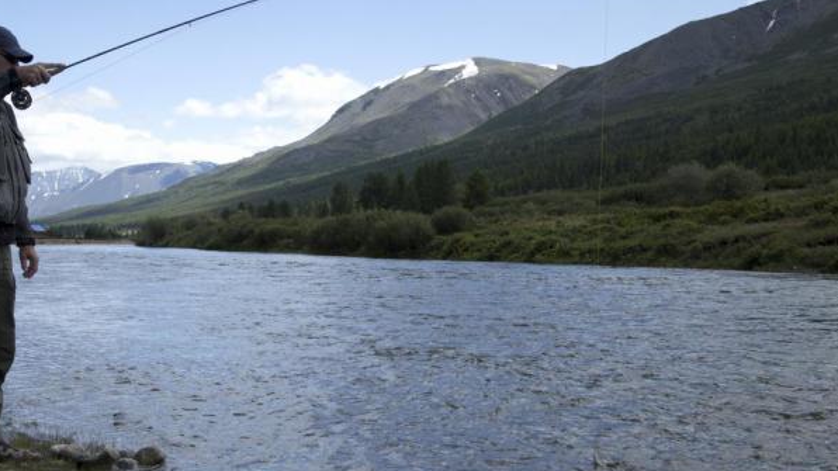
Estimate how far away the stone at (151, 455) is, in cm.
803.9
